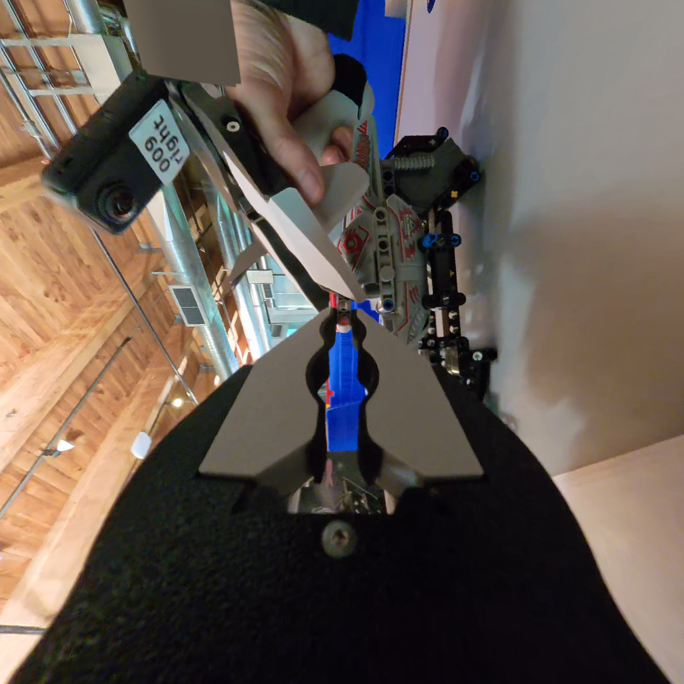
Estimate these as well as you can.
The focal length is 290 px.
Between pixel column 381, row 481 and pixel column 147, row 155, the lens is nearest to pixel column 381, row 481.
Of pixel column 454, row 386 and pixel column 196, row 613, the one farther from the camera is pixel column 454, row 386.
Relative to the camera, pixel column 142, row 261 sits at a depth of 148 inches.
